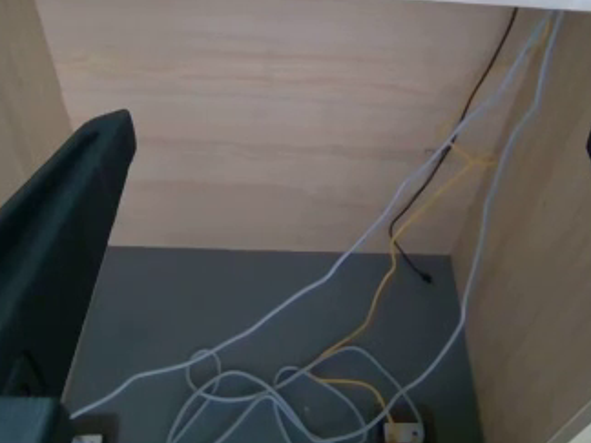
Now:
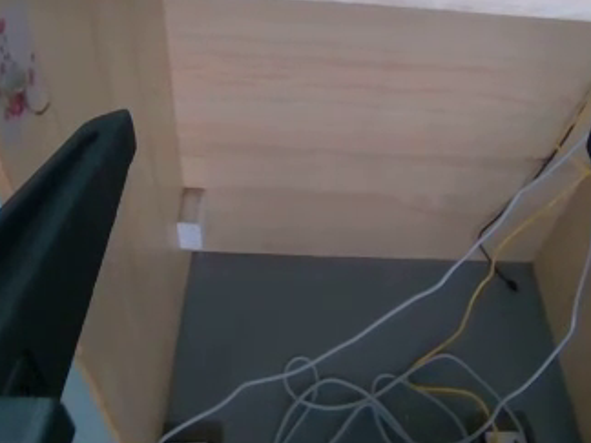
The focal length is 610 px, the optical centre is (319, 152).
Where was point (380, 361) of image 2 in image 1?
[284, 353]
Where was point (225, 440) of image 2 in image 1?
[120, 432]
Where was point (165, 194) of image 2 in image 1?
hidden
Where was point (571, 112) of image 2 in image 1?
[460, 100]
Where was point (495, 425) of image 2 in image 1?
[390, 416]
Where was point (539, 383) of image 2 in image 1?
[443, 375]
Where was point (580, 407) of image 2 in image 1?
[481, 399]
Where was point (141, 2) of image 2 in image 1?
out of view
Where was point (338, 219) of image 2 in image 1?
[246, 212]
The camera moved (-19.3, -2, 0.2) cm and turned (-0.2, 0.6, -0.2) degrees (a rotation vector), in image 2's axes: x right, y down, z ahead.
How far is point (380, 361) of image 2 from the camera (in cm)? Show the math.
Match in image 1: (284, 353)
Lens distortion: small
With the camera's turn undone = (284, 353) rotated by (0.2, -0.6, 0.2) degrees = (277, 351)
Disparity in x = 277 - 380 = -103 px
Pixels from centre = 277 - 319 = -42 px
Depth = (focal length * move right - pixels from centre * move ahead) / disparity = (610 * (-19.3) - (-42) * 0.2) / (-103) = (-11773 - (-8.4)) / (-103) = -11764.6 / (-103) = 114.2 cm
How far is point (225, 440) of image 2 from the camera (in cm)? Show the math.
Match in image 1: (120, 432)
Lens distortion: small
With the camera's turn undone = (120, 432) rotated by (0.2, -0.6, 0.2) degrees = (112, 430)
Disparity in x = 112 - 225 = -113 px
Pixels from centre = 112 - 319 = -207 px
Depth = (focal length * move right - pixels from centre * move ahead) / disparity = (610 * (-19.3) - (-207) * 0.2) / (-113) = (-11773 - (-41.4)) / (-113) = -11731.6 / (-113) = 103.8 cm
